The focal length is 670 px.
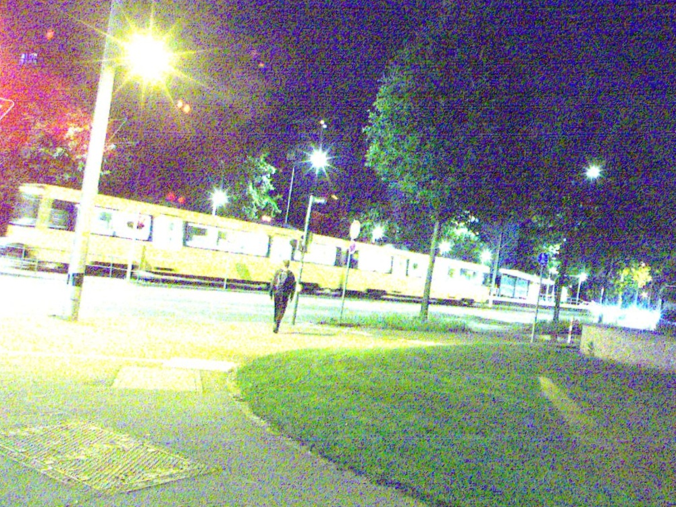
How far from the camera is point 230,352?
36.7ft

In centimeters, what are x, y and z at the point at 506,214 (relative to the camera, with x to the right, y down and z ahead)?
(646, -146, 2512)

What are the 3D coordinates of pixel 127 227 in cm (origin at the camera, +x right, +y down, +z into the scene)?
(-985, -114, 3305)

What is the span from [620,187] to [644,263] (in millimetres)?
7970

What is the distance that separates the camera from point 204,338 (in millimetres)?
13046

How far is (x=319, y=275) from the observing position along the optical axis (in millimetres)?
40183

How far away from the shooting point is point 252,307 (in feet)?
85.9

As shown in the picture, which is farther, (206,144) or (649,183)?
(206,144)

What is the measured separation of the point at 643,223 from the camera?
130ft

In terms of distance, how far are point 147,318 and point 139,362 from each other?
25.8 feet

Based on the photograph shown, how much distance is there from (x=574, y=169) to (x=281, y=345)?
2785 cm

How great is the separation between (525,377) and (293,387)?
263 cm

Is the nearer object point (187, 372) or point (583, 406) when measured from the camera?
point (583, 406)

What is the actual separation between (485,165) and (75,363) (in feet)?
54.4

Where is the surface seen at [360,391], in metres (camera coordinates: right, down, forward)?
(0.25, 1.43, 7.10)

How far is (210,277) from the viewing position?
34.4 metres

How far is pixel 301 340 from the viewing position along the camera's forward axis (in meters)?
14.6

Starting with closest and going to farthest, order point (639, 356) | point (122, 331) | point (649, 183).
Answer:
point (639, 356)
point (122, 331)
point (649, 183)

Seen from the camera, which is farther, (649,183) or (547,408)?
(649,183)

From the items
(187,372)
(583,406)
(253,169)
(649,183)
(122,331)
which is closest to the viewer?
(583,406)

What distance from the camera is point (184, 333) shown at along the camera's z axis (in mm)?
13803

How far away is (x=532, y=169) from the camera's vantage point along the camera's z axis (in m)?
23.3

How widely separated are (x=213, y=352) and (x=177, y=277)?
23.2 meters
